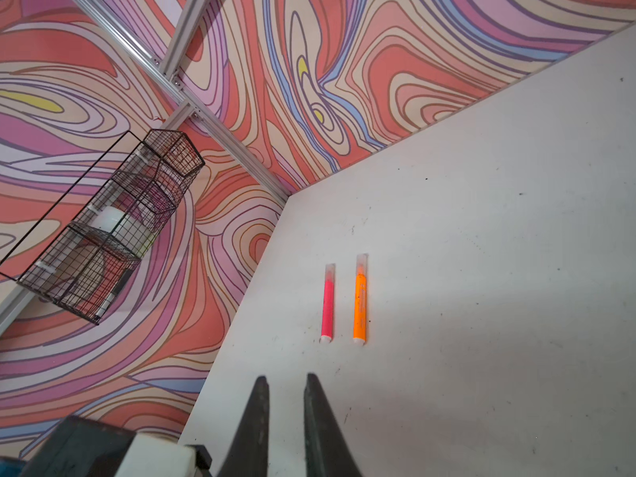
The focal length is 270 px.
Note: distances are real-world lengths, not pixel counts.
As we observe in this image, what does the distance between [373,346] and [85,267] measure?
1.775 feet

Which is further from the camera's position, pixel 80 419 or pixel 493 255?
pixel 493 255

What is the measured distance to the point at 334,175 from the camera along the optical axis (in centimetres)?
70.6

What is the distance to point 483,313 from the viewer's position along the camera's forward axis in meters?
0.293

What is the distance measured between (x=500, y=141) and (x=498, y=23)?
181mm

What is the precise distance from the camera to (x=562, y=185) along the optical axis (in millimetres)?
320

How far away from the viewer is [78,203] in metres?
0.485

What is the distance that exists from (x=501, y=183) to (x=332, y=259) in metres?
0.266

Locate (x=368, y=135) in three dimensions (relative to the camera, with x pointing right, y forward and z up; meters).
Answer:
(0.111, 0.645, 0.225)

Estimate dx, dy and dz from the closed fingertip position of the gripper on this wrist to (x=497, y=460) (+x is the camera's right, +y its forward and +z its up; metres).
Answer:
(0.149, 0.133, -0.109)

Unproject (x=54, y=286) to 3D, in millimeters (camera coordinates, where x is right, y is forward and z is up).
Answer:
(-483, 428, -82)

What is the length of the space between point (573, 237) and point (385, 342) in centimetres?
20.5

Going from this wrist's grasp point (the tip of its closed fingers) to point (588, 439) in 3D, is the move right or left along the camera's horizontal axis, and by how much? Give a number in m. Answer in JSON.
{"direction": "right", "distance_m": 0.194}

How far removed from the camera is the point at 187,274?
2.071ft

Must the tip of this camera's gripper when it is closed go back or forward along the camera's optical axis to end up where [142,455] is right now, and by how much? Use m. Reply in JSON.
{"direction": "back", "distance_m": 0.017}

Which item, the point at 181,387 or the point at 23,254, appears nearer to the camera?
the point at 23,254

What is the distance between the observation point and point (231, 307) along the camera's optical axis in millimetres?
697

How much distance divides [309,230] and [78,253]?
0.476 metres

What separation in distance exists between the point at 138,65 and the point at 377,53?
0.582 m

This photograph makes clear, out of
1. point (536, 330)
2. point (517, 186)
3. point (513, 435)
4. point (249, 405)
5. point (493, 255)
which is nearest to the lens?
point (249, 405)

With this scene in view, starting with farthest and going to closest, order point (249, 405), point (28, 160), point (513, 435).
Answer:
point (28, 160) > point (513, 435) > point (249, 405)

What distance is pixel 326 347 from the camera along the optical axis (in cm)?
39.7

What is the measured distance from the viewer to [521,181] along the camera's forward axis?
13.87 inches

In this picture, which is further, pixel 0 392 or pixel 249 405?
pixel 0 392

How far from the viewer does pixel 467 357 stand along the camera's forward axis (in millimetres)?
279

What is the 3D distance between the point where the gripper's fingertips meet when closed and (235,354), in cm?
50.1

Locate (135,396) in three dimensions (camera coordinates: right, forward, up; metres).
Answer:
(-0.385, 0.516, -0.312)
